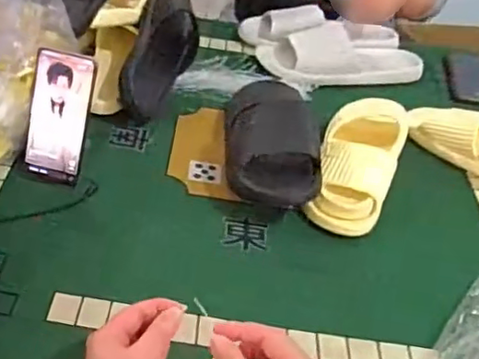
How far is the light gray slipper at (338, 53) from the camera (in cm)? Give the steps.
Opposite edges: (255, 56), (418, 56)
Real span across the view ~ 28.1 cm
Span in pixels = 418 - 255 = 163 px
Focal length ~ 600 px
Distance = focal length * real span / span in pixels = 600 * 28.1 / 163 = 103.4 cm
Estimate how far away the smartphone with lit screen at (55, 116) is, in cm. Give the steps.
Opposite edges: (69, 53), (49, 180)
Real span across the view ~ 15.9 cm
Span in pixels = sqrt((69 - 49)**2 + (180 - 53)**2) = 129 px
Distance = focal length * real span / span in pixels = 600 * 15.9 / 129 = 74.0 cm
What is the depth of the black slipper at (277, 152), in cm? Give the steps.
Opposite edges: (271, 79), (271, 208)
Real span across the view ~ 17.8 cm
Span in pixels = 208 - 79 = 129 px
Distance = focal length * real span / span in pixels = 600 * 17.8 / 129 = 82.8 cm
